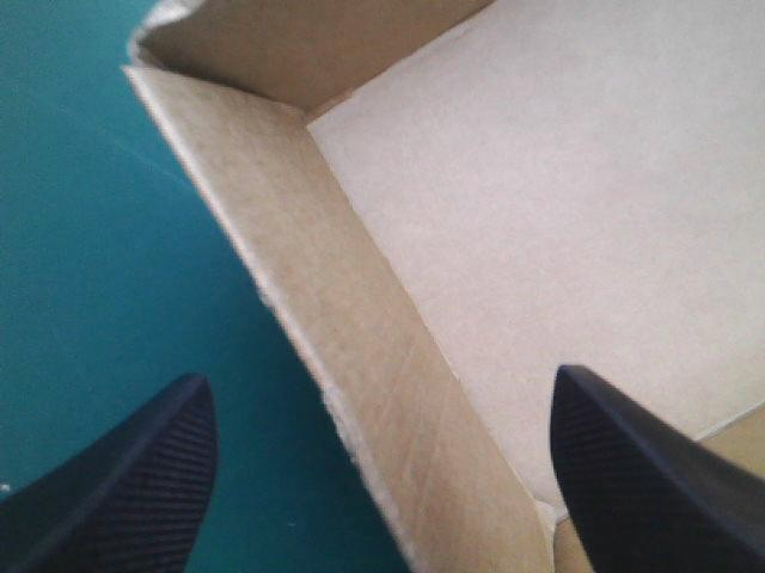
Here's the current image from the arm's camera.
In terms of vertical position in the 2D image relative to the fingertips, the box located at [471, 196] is further up.
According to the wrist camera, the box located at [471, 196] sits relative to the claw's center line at 15 mm up.
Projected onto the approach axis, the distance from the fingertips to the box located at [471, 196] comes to 114 mm.
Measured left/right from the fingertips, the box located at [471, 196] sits 35 mm right.
